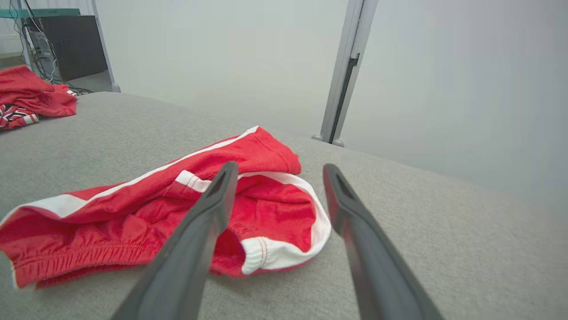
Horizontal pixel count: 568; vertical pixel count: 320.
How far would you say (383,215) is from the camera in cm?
25.7

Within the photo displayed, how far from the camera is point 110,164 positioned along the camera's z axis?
0.921ft

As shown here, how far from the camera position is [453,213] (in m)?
0.279

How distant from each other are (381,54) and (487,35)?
22.0 centimetres

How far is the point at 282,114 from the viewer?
72.9 cm

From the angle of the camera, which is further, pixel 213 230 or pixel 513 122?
pixel 513 122

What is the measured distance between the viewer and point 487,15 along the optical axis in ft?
1.417

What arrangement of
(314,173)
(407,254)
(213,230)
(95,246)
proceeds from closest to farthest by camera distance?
1. (213,230)
2. (95,246)
3. (407,254)
4. (314,173)

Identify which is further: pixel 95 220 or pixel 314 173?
pixel 314 173

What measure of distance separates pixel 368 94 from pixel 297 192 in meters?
0.489

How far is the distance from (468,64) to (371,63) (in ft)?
0.714

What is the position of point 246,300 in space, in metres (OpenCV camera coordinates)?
(-0.029, 0.112, 0.167)

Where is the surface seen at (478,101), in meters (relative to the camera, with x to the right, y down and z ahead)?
(0.481, -0.138, 0.510)

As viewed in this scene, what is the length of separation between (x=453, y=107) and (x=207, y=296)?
66.3cm

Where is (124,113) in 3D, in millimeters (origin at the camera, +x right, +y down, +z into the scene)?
(-320, -90, 429)

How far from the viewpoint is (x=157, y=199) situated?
210 mm

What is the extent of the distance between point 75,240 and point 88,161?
16.7cm

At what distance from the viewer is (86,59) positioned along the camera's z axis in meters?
1.680

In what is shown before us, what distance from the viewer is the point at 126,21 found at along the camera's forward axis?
78.6 centimetres

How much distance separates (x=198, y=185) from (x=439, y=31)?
60.9 centimetres

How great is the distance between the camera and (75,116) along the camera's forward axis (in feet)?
1.304

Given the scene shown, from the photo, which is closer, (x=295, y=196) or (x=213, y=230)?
(x=213, y=230)

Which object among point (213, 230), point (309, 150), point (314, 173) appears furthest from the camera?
point (309, 150)
